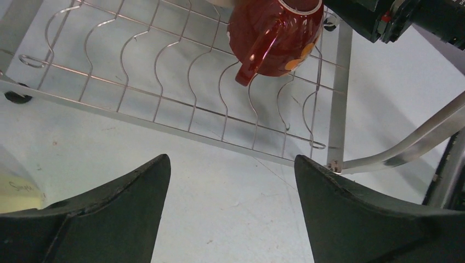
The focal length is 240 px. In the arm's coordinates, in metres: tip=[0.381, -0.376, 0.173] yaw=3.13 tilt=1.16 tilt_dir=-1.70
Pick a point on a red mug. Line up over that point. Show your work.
Red mug: pixel (280, 39)
Spot straight below the gripper: (201, 179)
Gap right in the image ≈ 0.062 m
Gap up in the image ≈ 0.132 m
Image right, in the arm's axes = (cos(yaw), sin(yaw)) = (cos(3.13), sin(3.13)) = (-1.000, 0.012)
Image up, in the arm's axes = (-sin(yaw), cos(yaw)) = (-0.012, -1.000)
Move = gap right · image right + gap up · image up = 0.062 · (-1.000, 0.012) + 0.132 · (-0.012, -1.000) = (-0.064, -0.131) m
Goal = tip + move = (0.381, -0.376) + (-0.064, -0.131) = (0.317, -0.507) m
Distance to move = √((-0.064)² + (-0.131)²) = 0.146 m
Lined up before moving (within 0.02 m)? 0.146 ≥ 0.02, so no
